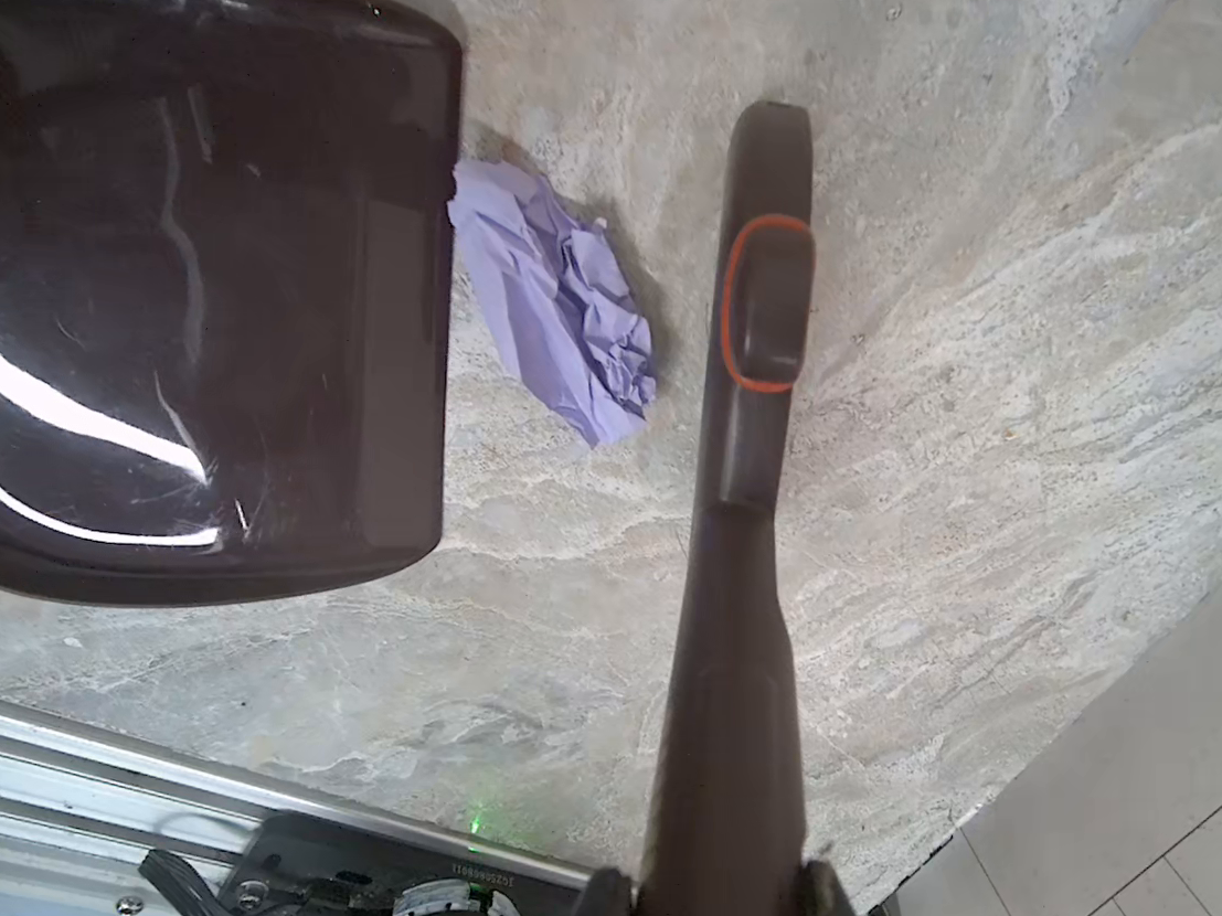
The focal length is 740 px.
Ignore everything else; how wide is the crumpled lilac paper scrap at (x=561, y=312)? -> Probably around 4.6 cm.
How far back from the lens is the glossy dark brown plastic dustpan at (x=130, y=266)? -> Its depth is about 20.0 cm.
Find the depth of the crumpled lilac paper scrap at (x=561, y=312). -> The depth is 23.8 cm.
